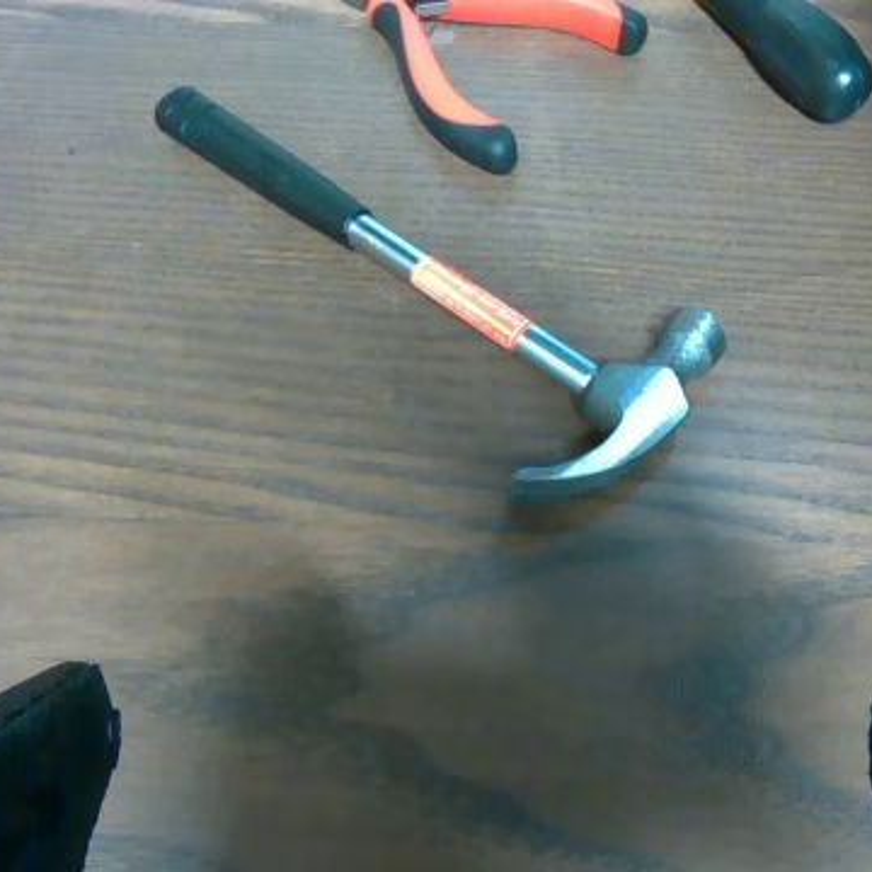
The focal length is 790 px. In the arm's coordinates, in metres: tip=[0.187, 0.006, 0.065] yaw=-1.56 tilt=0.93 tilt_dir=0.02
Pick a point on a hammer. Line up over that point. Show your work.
Hammer: pixel (628, 396)
Going straight down, the gripper lands at: (496, 768)
Gap right in the picture ≈ 0.030 m
Gap up in the picture ≈ 0.080 m
Picture right, in the arm's axes = (cos(yaw), sin(yaw)) = (cos(-1.56), sin(-1.56)) = (0.011, -1.000)
Picture up, in the arm's axes = (-sin(yaw), cos(yaw)) = (1.000, 0.011)
Move = gap right × picture right + gap up × picture up = 0.030 × (0.011, -1.000) + 0.080 × (1.000, 0.011) = (0.080, -0.029) m
Goal = tip + move = (0.187, 0.006) + (0.080, -0.029) = (0.267, -0.023) m
Distance to move = √(0.080² + (-0.029)²) = 0.085 m
Lined up before the move (within 0.02 m)? 0.085 ≥ 0.02, so no
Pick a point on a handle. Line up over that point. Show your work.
Handle: pixel (197, 122)
Going straight down, the gripper lands at: (496, 768)
Gap right in the picture ≈ -0.091 m
Gap up in the picture ≈ 0.177 m
Picture right, in the arm's axes = (cos(yaw), sin(yaw)) = (cos(-1.56), sin(-1.56)) = (0.011, -1.000)
Picture up, in the arm's axes = (-sin(yaw), cos(yaw)) = (1.000, 0.011)
Move = gap right × picture right + gap up × picture up = -0.091 × (0.011, -1.000) + 0.177 × (1.000, 0.011) = (0.176, 0.093) m
Goal = tip + move = (0.187, 0.006) + (0.176, 0.093) = (0.363, 0.099) m
Distance to move = √(0.176² + 0.093²) = 0.199 m
Lined up before the move (within 0.02 m)? 0.199 ≥ 0.02, so no
